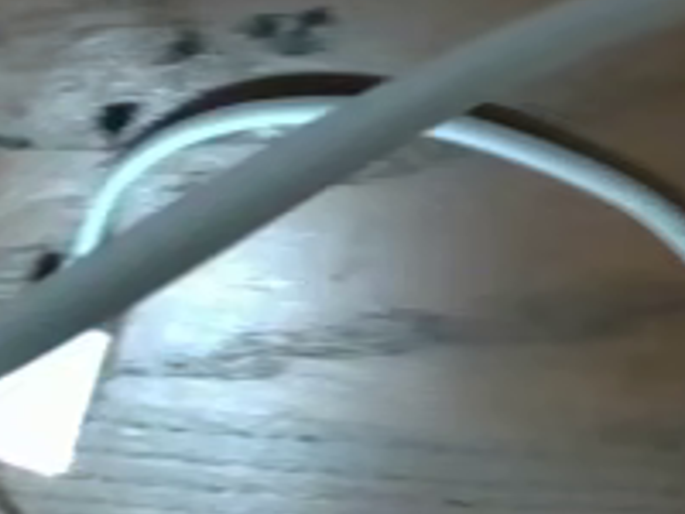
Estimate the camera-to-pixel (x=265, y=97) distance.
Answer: About 13 cm.
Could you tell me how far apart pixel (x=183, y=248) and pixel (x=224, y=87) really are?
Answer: About 2 cm.
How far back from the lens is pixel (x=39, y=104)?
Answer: About 13 cm.
